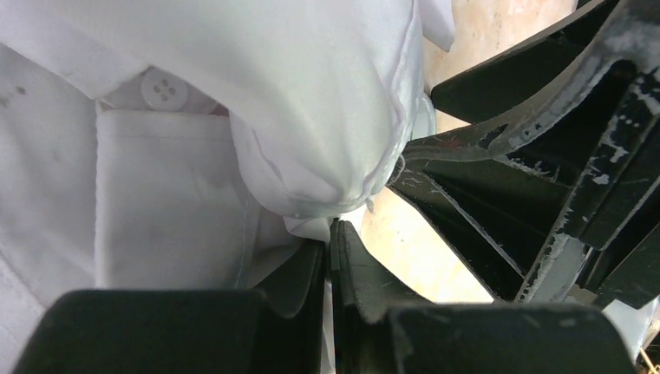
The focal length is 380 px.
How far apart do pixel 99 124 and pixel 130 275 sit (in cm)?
4.4

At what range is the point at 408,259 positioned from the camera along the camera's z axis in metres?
0.204

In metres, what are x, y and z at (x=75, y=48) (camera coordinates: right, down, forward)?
(-0.058, -0.032, 0.085)

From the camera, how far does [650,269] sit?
91 millimetres

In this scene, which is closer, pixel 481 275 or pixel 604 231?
pixel 604 231

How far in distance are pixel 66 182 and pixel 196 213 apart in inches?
1.36

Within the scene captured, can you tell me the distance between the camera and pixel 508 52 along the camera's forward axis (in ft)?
0.479

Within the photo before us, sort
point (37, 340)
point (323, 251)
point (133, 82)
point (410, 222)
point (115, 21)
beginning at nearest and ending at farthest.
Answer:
point (37, 340) → point (115, 21) → point (133, 82) → point (323, 251) → point (410, 222)

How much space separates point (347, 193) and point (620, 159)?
0.060 metres

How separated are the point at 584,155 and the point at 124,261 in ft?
0.397

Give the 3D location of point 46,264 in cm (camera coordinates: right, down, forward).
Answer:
(-7.4, 2.0, 9.8)

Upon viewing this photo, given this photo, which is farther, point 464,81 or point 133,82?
point 464,81

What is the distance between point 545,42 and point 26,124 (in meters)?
0.161

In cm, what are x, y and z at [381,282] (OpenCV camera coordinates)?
(1.2, 2.2, 8.7)

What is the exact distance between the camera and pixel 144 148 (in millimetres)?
103

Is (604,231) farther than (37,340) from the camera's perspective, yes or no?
Yes

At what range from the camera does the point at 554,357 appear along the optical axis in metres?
0.030

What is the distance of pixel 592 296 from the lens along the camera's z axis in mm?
112

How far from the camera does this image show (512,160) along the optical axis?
9.5 centimetres

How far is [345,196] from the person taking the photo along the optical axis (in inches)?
4.04

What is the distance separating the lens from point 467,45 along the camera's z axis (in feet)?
0.642

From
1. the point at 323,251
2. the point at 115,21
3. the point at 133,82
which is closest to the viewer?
the point at 115,21
